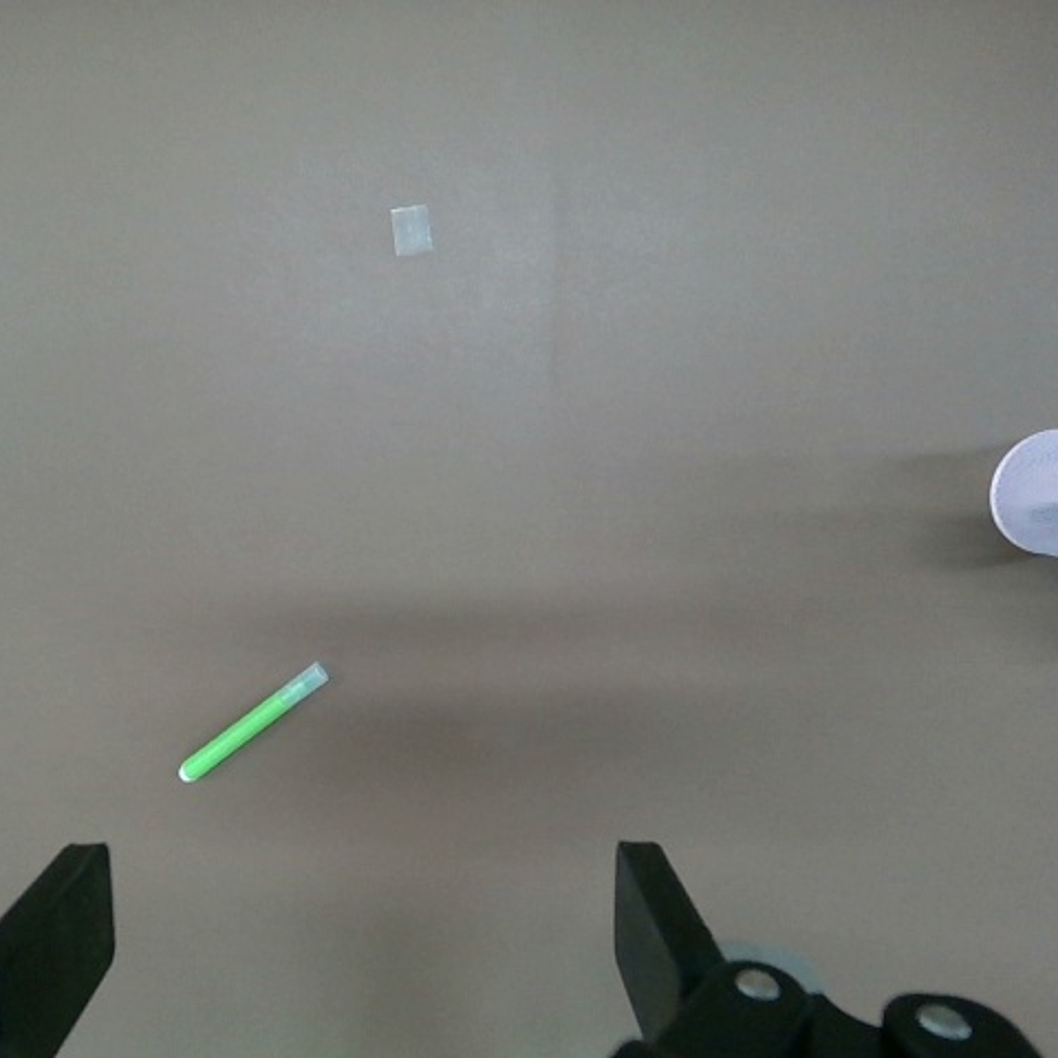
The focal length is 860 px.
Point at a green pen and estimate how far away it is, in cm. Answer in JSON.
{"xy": [252, 726], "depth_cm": 61.0}
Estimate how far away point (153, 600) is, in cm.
60.9
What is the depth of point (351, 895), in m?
0.636
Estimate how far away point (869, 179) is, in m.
0.528
